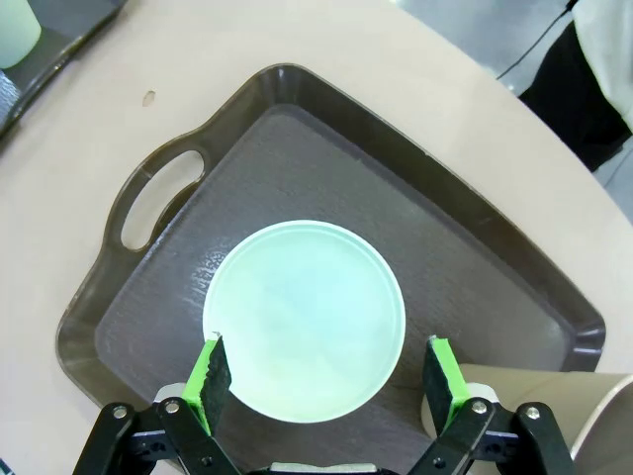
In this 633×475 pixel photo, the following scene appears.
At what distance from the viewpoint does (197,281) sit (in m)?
0.238

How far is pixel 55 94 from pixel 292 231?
0.268 metres

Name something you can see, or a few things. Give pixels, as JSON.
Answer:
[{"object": "tall taupe-brown plastic cup", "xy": [605, 421]}]

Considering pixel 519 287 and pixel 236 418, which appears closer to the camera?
pixel 236 418

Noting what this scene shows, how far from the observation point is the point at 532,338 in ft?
0.872

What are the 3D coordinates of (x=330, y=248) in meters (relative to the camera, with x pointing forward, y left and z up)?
(0.204, -0.005, -0.002)

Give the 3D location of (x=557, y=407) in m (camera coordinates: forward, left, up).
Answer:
(0.115, -0.097, -0.066)

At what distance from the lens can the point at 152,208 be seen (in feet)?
0.791

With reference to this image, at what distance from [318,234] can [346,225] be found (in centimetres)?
5.9

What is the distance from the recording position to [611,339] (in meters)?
0.282

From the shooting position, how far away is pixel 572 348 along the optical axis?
0.270 m

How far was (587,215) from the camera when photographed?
0.981ft

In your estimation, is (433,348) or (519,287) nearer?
(433,348)

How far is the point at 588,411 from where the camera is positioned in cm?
9.7

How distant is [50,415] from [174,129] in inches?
10.01

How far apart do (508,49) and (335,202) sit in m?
1.556

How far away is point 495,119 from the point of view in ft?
0.976

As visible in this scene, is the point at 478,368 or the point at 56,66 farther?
the point at 56,66
